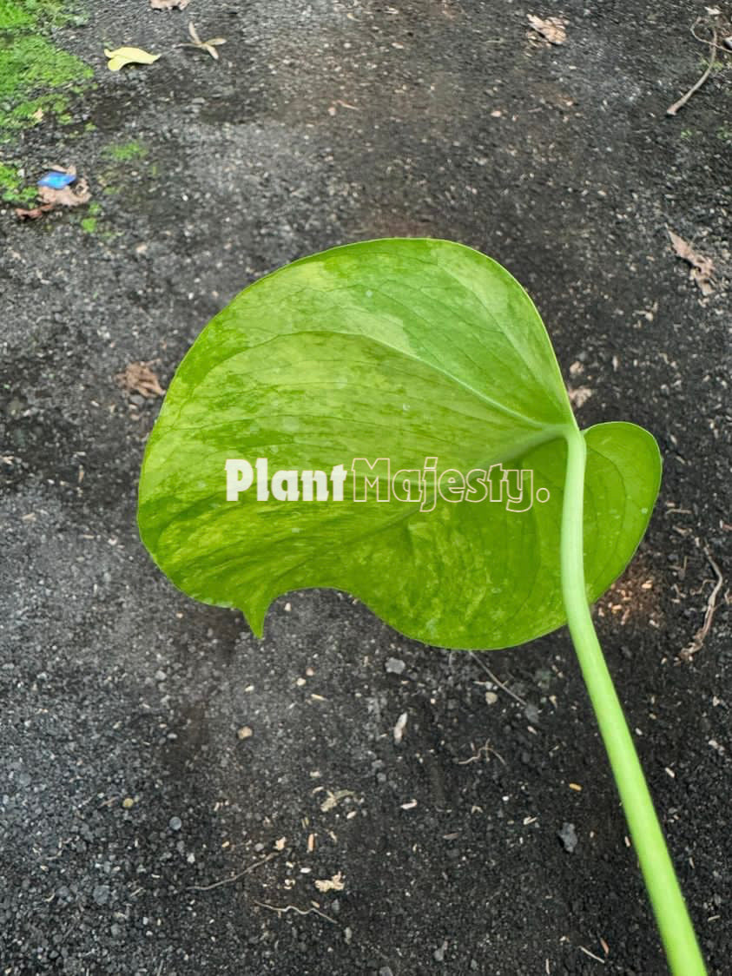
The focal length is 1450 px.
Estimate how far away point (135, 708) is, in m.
1.141
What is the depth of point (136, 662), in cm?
115.8
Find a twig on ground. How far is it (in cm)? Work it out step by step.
Pixel: (707, 614)
Endpoints: (690, 660), (718, 567)
Span in the image = sqrt((718 - 690)**2 + (660 - 567)**2) = 97 px
Real span ~ 8.0 cm
Depth = focal length * real span / span in the image = 1450 * 8.0 / 97 = 119.6 cm
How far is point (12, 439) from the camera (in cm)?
124.1
